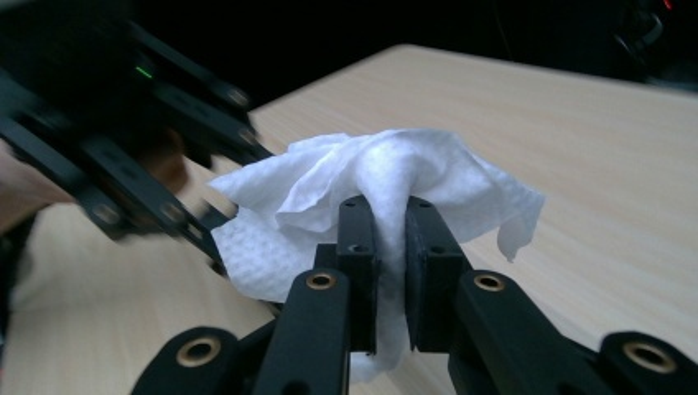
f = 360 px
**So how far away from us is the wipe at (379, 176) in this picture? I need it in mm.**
96 mm.

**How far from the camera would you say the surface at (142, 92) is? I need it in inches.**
6.1 in.

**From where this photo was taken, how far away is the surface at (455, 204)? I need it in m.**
0.113 m.

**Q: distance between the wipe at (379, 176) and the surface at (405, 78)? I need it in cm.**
43.2 cm.

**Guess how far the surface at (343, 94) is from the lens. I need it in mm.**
493 mm.

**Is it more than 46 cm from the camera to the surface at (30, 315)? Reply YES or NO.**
NO.

